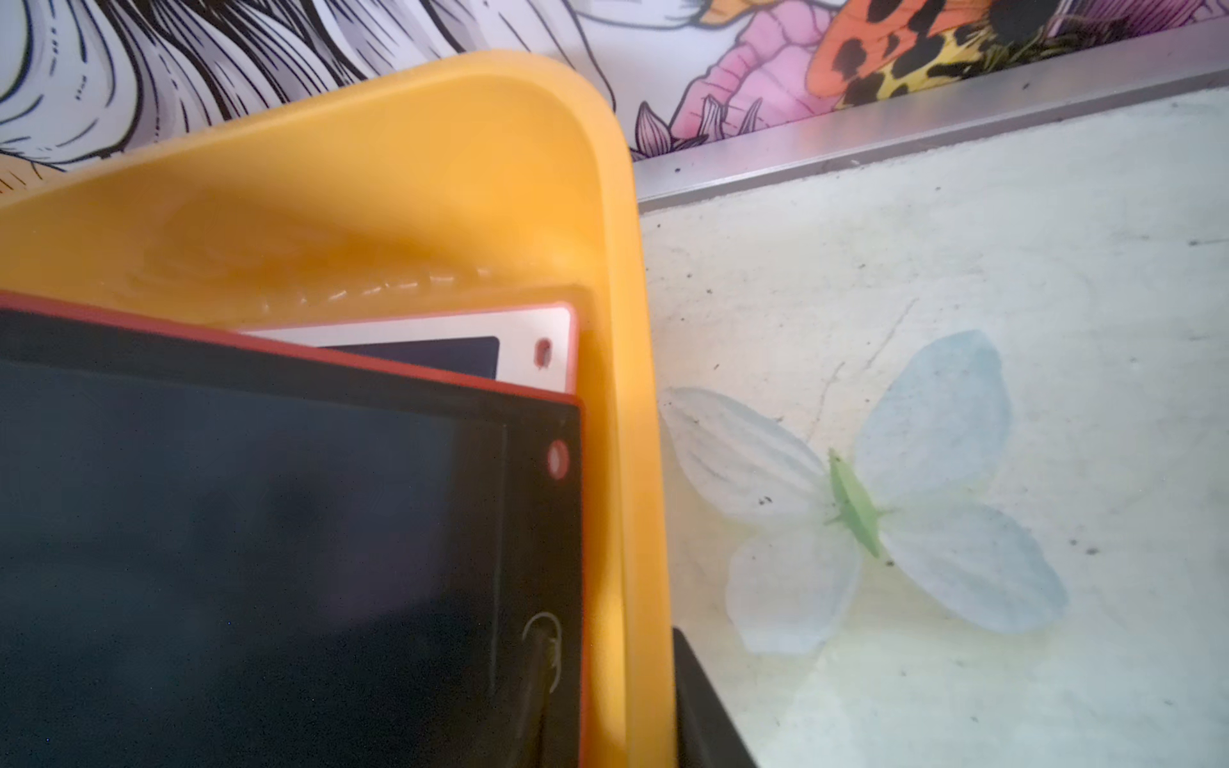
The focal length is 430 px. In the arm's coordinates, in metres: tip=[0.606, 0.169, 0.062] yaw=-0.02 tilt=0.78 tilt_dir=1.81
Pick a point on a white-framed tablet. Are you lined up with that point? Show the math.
White-framed tablet: pixel (514, 345)
Where the gripper would land, going straight down: (643, 612)
Gap right in the picture ≈ -0.044 m
Gap up in the picture ≈ 0.085 m
Picture right, in the arm's axes = (cos(yaw), sin(yaw)) = (cos(-0.02), sin(-0.02)) = (1.000, -0.020)
Picture up, in the arm's axes = (-sin(yaw), cos(yaw)) = (0.020, 1.000)
Move = gap right × picture right + gap up × picture up = -0.044 × (1.000, -0.020) + 0.085 × (0.020, 1.000) = (-0.042, 0.086) m
Goal = tip + move = (0.606, 0.169) + (-0.042, 0.086) = (0.564, 0.255) m
Length of the move = √((-0.042)² + 0.086²) = 0.096 m
Lined up (within 0.02 m)? 0.096 ≥ 0.02, so no
